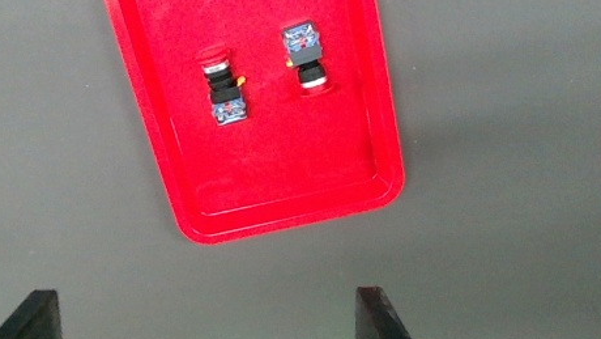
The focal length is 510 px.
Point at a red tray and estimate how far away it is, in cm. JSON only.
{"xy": [311, 157], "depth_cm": 58.8}
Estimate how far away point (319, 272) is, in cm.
63.8
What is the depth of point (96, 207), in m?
0.610
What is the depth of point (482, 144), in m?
0.583
